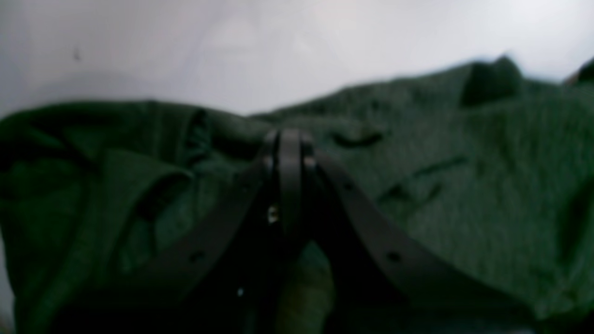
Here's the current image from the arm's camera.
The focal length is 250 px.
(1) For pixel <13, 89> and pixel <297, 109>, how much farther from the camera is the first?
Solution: 24 mm
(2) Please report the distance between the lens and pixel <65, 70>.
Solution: 154 mm
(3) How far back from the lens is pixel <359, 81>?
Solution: 132 mm
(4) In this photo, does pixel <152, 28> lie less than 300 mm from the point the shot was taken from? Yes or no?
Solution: yes
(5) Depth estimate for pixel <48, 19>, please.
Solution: 156 mm
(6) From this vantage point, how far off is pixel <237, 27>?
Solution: 140 mm
